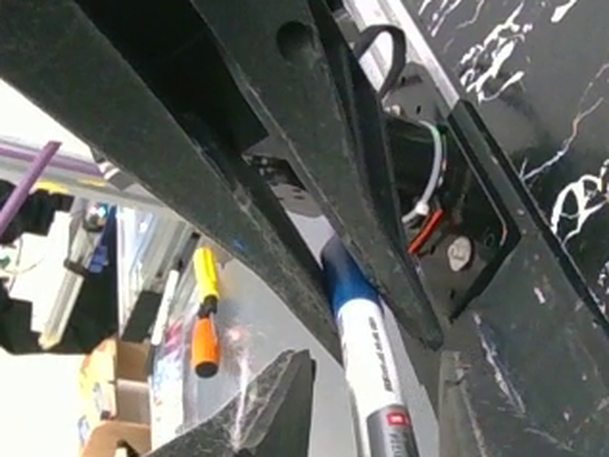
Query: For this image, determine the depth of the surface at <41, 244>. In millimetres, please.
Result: Somewhere near 1484 millimetres.
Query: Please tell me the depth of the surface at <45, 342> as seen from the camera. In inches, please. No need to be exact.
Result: 59 inches, roughly.
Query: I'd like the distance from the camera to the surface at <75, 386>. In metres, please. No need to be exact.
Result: The camera is 2.90 metres from the surface at <75, 386>.
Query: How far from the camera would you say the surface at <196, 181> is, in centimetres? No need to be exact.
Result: It's 18 centimetres away.
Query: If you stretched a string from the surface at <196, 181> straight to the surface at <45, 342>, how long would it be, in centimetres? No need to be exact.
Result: It's about 141 centimetres.
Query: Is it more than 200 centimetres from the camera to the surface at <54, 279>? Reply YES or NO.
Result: NO
